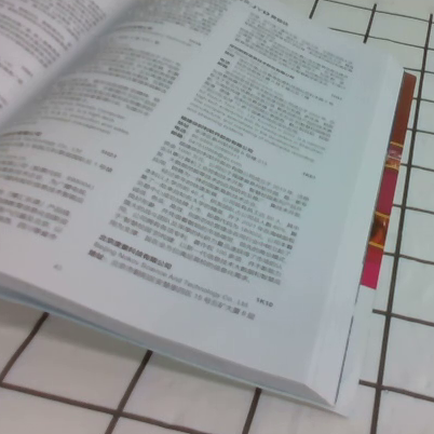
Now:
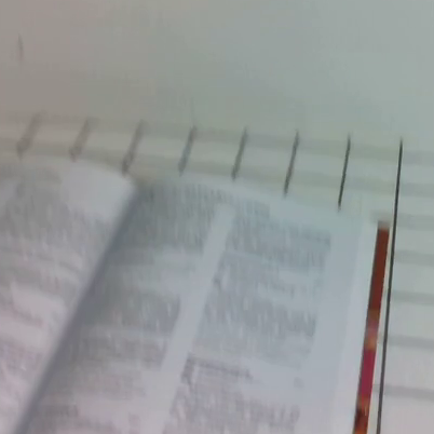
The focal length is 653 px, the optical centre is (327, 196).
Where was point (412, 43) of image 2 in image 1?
out of view
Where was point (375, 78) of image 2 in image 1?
out of view
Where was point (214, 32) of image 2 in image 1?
out of view
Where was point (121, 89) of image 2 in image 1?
out of view
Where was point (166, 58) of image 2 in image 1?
out of view
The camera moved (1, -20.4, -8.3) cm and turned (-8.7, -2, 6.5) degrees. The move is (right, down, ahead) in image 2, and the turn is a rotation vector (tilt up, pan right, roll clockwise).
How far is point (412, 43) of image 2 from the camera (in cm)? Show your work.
Same point in image 1: out of view, so can't triangulate
Estimated depth ≈ 51.6 cm
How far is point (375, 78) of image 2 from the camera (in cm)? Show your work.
Same point in image 1: out of view, so can't triangulate
Estimated depth ≈ 54.8 cm
